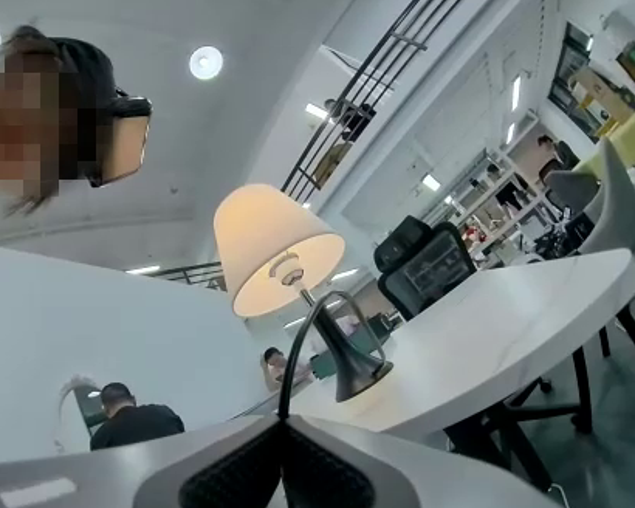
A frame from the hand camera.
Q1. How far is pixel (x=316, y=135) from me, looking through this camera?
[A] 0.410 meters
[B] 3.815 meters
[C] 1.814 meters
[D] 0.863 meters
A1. B

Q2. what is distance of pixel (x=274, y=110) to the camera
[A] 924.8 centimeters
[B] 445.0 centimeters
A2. B

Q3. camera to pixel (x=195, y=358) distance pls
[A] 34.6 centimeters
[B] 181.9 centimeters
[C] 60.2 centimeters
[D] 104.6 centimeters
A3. B

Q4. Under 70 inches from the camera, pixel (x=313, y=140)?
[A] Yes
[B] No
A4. B

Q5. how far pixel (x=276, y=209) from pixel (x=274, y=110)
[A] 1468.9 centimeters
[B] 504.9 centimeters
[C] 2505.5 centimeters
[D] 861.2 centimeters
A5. B

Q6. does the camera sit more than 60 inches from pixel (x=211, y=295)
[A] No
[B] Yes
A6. B

